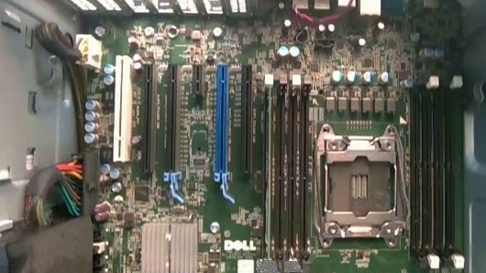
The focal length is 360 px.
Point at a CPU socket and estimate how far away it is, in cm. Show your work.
Pixel: (358, 200)
Endpoints: (359, 136), (359, 237)
Size in pixels = 237 − 136 = 101 px
Actual size ≈ 8.4 cm
Distance from the camera = focal length × actual size / size in pixels = 360 × 8.4 / 101 = 29.9 cm
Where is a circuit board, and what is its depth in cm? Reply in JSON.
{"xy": [199, 192], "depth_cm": 30.4}
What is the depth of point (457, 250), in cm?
29.9
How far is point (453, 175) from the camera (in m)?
0.307
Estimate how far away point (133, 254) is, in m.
0.300
